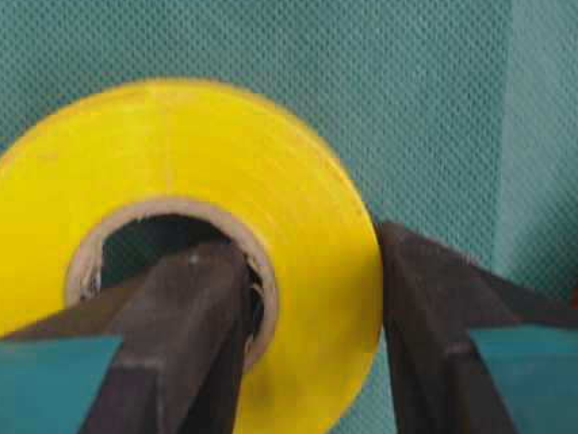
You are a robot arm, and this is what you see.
What distance separates the green cloth table cover at pixel (535, 61) from the camera?
0.160 m

How far is the surface at (278, 89) away from the green cloth table cover at pixel (535, 61)?
0.048 m

I'm checking: the surface at (210, 415) further than 0.3 m from the camera?
Nope

please estimate depth for the surface at (182, 135)
0.135 m

Which has the lower depth value, the surface at (119, 76) or the surface at (61, 338)?
The surface at (61, 338)

How far from the camera would you say the surface at (42, 290) is?
0.140 m

